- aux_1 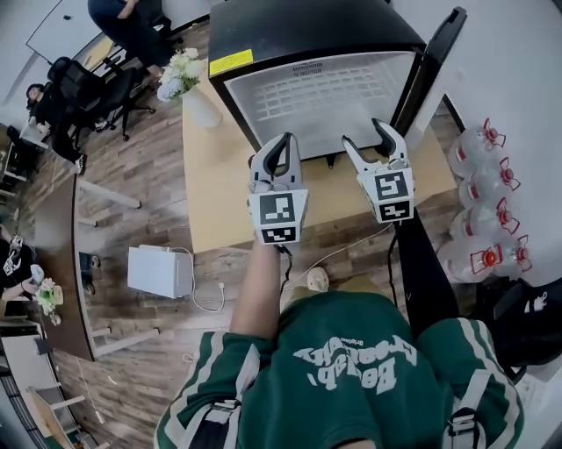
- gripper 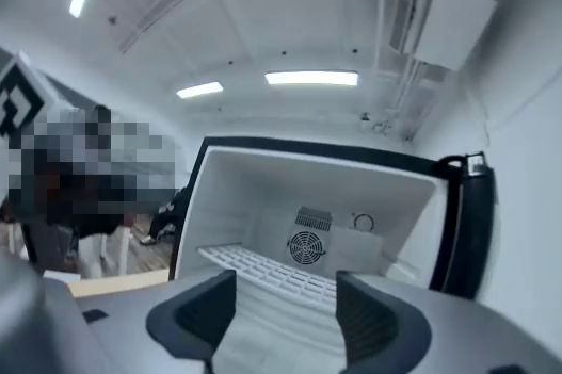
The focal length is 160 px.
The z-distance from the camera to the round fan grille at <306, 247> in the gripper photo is 37.4 cm.
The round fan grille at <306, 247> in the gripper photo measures 8.3 cm across.
